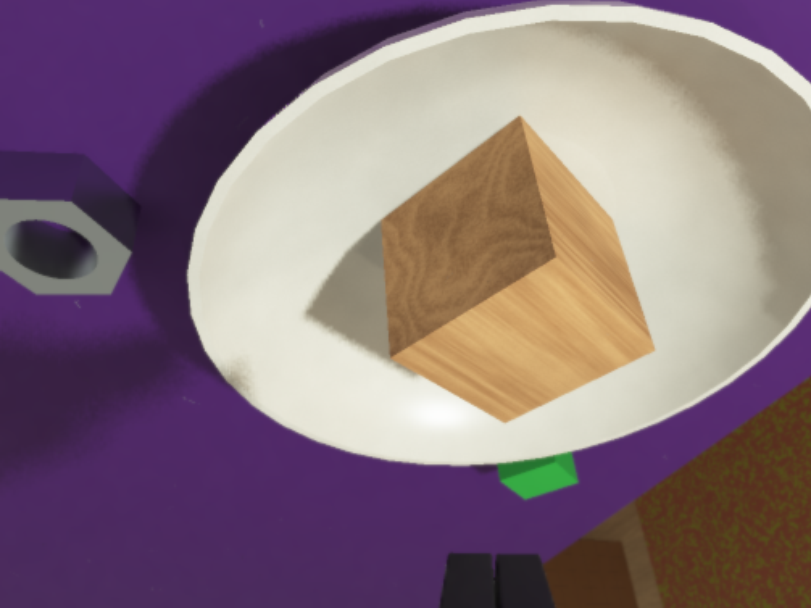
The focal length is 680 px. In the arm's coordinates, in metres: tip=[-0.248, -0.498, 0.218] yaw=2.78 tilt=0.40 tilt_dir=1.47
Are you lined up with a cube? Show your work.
Cube: pixel (508, 279)
Going straight down, the gripper lands at: (429, 117)
Offset right in the image ≈ 0.017 m
Offset up in the image ≈ -0.010 m
Image right, in the arm's axes = (cos(yaw), sin(yaw)) = (cos(2.78), sin(2.78)) = (-0.935, 0.354)
Image up, in the arm's axes = (-sin(yaw), cos(yaw)) = (-0.354, -0.935)
Move = offset right * image right + offset up * image up = 0.017 * (-0.935, 0.354) + (-0.010) * (-0.354, -0.935) = (-0.012, 0.015) m
Goal = tip + move = (-0.248, -0.498) + (-0.012, 0.015) = (-0.260, -0.483) m
Length of the move = sqrt((-0.012)^2 + 0.015^2) = 0.019 m
Lined up (within 0.02 m)? 0.019 < 0.02, so yes
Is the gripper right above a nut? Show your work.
Nut: pixel (70, 204)
Going straight down, the gripper lands at: (429, 117)
Offset right in the image ≈ -0.101 m
Offset up in the image ≈ -0.010 m
Image right, in the arm's axes = (cos(yaw), sin(yaw)) = (cos(2.78), sin(2.78)) = (-0.935, 0.354)
Image up, in the arm's axes = (-sin(yaw), cos(yaw)) = (-0.354, -0.935)
Move = offset right * image right + offset up * image up = -0.101 * (-0.935, 0.354) + (-0.010) * (-0.354, -0.935) = (0.098, -0.026) m
Goal = tip + move = (-0.248, -0.498) + (0.098, -0.026) = (-0.150, -0.524) m
Length of the move = sqrt(0.098^2 + (-0.026)^2) = 0.101 m
Lined up (within 0.02 m)? 0.101 >= 0.02, so no
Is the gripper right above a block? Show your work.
Block: pixel (539, 474)
Going straight down, the gripper lands at: (429, 117)
Offset right in the image ≈ 0.053 m
Offset up in the image ≈ -0.187 m
Image right, in the arm's axes = (cos(yaw), sin(yaw)) = (cos(2.78), sin(2.78)) = (-0.935, 0.354)
Image up, in the arm's axes = (-sin(yaw), cos(yaw)) = (-0.354, -0.935)
Move = offset right * image right + offset up * image up = 0.053 * (-0.935, 0.354) + (-0.187) * (-0.354, -0.935) = (0.017, 0.194) m
Goal = tip + move = (-0.248, -0.498) + (0.017, 0.194) = (-0.231, -0.304) m
Length of the move = sqrt(0.017^2 + 0.194^2) = 0.195 m
Lined up (within 0.02 m)? 0.195 >= 0.02, so no
